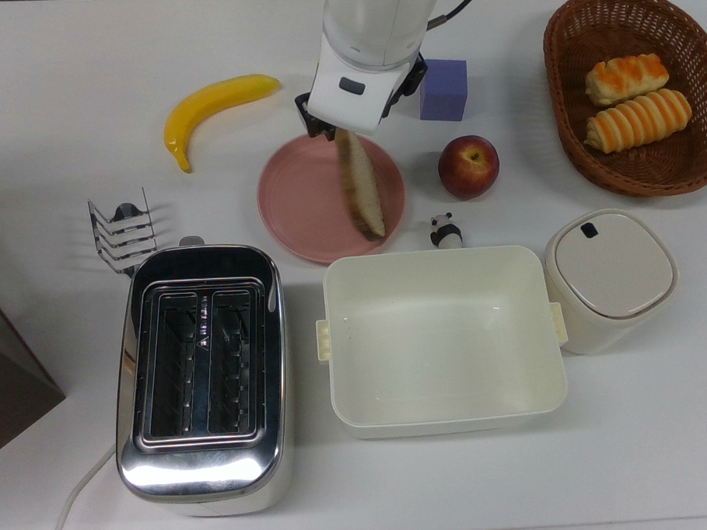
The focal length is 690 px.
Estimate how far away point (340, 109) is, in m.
0.58
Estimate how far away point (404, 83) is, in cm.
75.7
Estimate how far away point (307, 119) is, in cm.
69.5
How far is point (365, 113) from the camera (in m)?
0.59
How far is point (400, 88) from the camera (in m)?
0.76
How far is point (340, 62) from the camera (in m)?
0.58
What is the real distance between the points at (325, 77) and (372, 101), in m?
0.04
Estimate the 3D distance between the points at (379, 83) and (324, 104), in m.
0.05
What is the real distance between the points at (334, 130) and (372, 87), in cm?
18.7
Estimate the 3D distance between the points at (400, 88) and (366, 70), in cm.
18.2
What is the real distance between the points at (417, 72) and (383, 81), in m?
0.14
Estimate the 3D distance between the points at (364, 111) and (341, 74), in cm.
3.6
